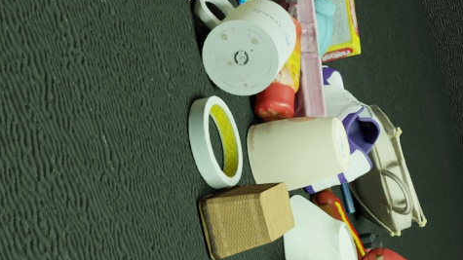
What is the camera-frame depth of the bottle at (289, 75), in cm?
109.9
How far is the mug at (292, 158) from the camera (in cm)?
106.2
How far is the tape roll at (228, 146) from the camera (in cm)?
91.3
